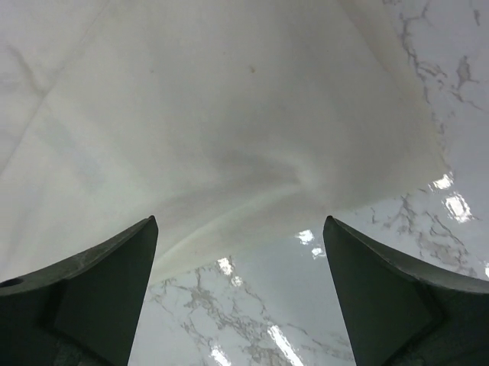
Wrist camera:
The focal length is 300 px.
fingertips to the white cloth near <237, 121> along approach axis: 62 millimetres.
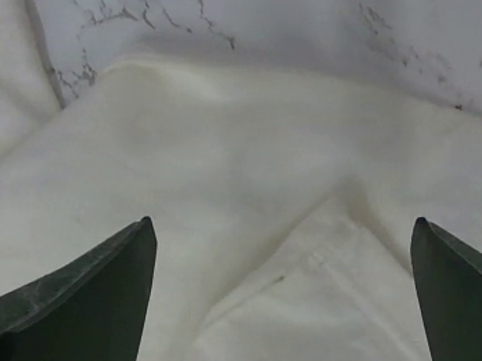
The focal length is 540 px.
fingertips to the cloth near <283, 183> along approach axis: 47 millimetres.
